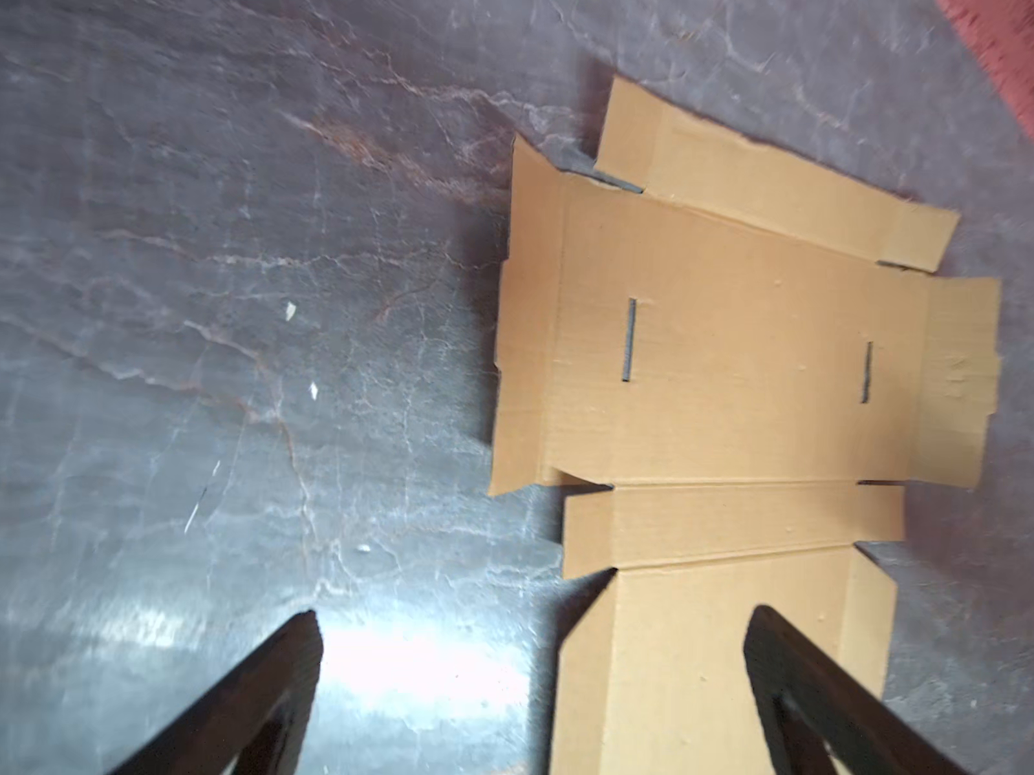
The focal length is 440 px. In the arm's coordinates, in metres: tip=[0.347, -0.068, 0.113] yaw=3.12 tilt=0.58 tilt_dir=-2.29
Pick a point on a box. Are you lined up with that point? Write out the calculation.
Box: pixel (742, 359)
Going straight down, the gripper lands at: (434, 503)
Offset right in the picture ~ 0.179 m
Offset up in the picture ~ 0.060 m
Picture right, in the arm's axes = (cos(yaw), sin(yaw)) = (cos(3.12), sin(3.12)) = (-1.000, 0.022)
Picture up, in the arm's axes = (-sin(yaw), cos(yaw)) = (-0.022, -1.000)
Move = offset right * picture right + offset up * picture up = 0.179 * (-1.000, 0.022) + 0.060 * (-0.022, -1.000) = (-0.180, -0.056) m
Goal = tip + move = (0.347, -0.068) + (-0.180, -0.056) = (0.167, -0.124) m
Length of the move = sqrt((-0.180)**2 + (-0.056)**2) = 0.189 m
Lined up (within 0.02 m)? 0.189 >= 0.02, so no
